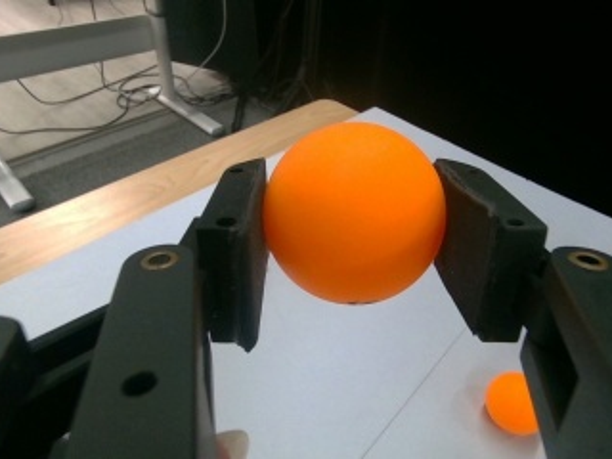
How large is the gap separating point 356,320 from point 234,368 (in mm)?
107

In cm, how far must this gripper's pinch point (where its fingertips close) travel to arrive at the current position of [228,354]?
24.1

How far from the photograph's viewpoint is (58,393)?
6.6 cm

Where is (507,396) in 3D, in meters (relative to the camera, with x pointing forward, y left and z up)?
(0.270, -0.135, -0.112)

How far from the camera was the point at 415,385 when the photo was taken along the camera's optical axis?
0.308 m

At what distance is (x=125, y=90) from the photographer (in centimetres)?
214.0

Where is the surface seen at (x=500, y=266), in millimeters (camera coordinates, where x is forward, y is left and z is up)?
(79, -38, -7)

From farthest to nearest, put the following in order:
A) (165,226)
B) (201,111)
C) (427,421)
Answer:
(201,111) > (165,226) > (427,421)

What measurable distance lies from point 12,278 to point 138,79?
2134 mm

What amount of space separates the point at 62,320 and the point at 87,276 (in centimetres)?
4.6

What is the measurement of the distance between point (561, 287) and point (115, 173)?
5.808ft

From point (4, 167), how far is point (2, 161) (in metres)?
0.042

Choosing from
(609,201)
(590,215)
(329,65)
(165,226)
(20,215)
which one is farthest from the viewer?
(329,65)

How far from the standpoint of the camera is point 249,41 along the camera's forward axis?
1827 mm

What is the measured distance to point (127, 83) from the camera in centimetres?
220.1

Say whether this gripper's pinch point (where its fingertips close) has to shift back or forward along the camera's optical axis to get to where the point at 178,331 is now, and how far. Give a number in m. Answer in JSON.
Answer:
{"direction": "back", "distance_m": 0.048}

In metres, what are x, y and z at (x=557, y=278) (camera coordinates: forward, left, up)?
(0.069, -0.043, -0.008)

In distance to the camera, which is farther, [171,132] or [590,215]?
[171,132]

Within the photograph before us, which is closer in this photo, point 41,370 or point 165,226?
point 41,370

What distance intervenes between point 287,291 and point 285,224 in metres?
0.275

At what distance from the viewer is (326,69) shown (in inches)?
64.14

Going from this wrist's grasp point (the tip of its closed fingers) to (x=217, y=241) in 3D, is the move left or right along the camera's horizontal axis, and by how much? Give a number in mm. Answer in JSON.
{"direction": "left", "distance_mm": 26}

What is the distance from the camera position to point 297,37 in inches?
65.86

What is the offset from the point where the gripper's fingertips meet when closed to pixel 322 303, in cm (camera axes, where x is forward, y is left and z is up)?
(25.2, -0.5, -6.8)

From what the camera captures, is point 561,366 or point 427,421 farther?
point 427,421

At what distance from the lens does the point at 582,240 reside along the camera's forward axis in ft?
1.474

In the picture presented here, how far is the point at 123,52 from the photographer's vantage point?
1.790 meters
